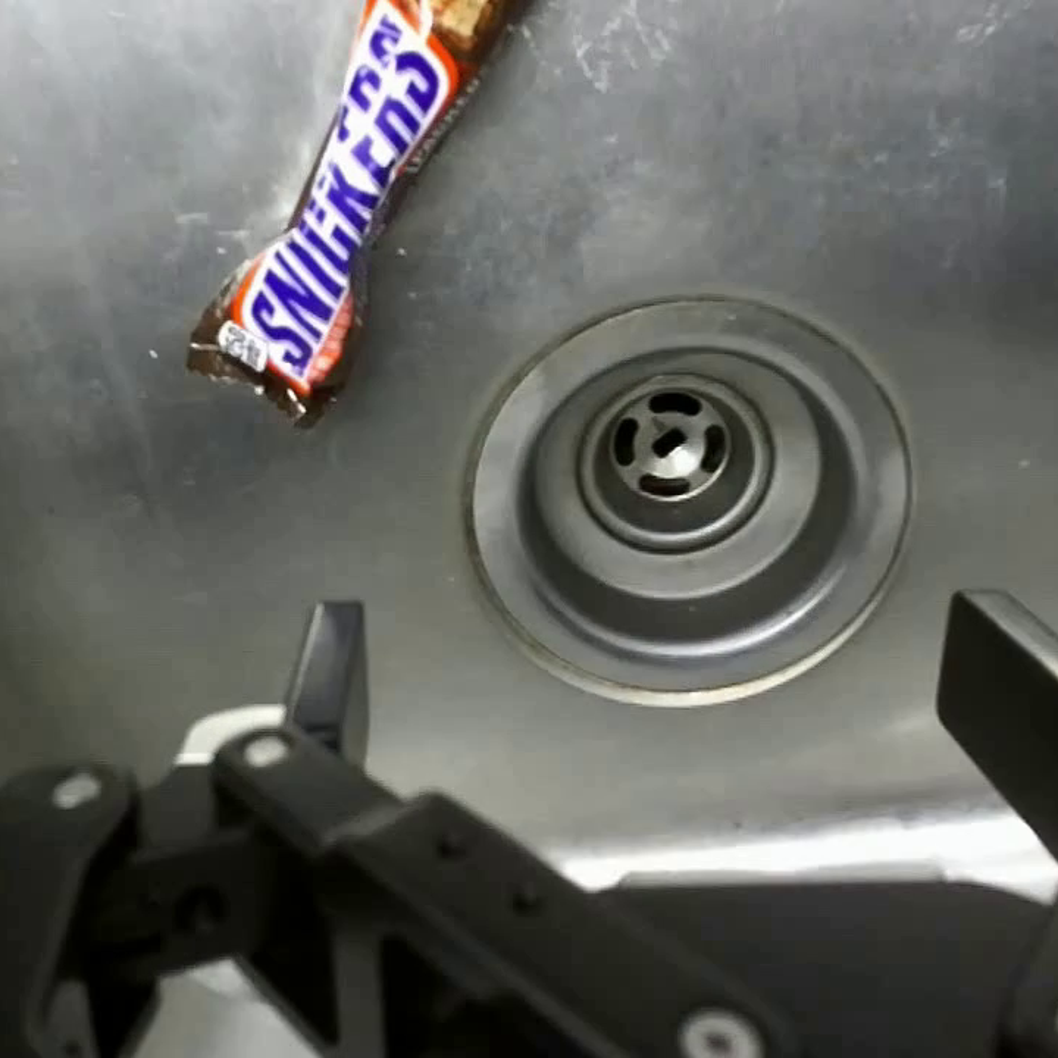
(1) What gripper opening do I need for the round drain @ (686, 487)?
1: 229 millimeters
2: 29 millimeters
3: 115 millimeters
4: 58 millimeters
Solution: 3
